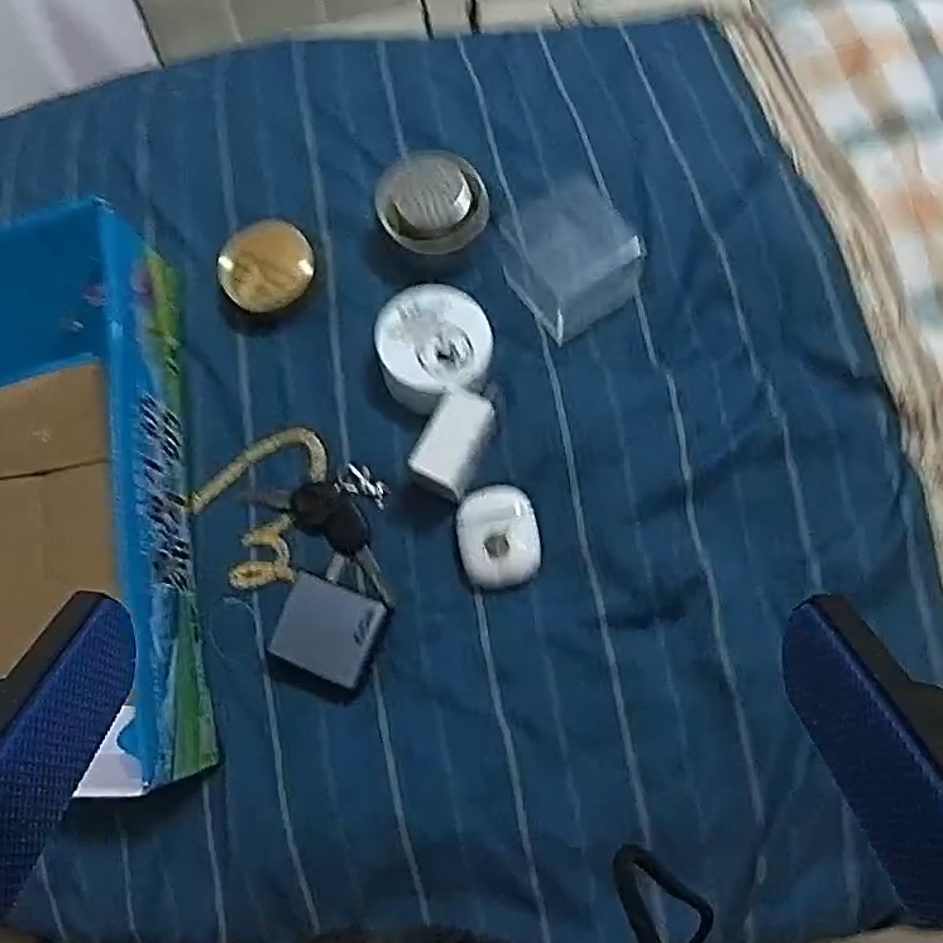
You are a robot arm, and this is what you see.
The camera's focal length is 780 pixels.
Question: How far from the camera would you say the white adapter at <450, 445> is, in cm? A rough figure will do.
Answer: About 44 cm from the camera.

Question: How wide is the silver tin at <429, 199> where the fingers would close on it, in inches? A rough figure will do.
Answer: roughly 3 in

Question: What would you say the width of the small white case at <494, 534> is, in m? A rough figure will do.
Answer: Close to 0.05 m.

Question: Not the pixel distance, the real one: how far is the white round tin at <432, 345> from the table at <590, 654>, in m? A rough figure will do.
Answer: Somewhere around 0.21 m.

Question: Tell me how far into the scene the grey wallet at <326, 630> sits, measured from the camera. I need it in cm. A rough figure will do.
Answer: It's 43 cm away.

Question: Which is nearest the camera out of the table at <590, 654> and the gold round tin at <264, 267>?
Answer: The table, it seems.

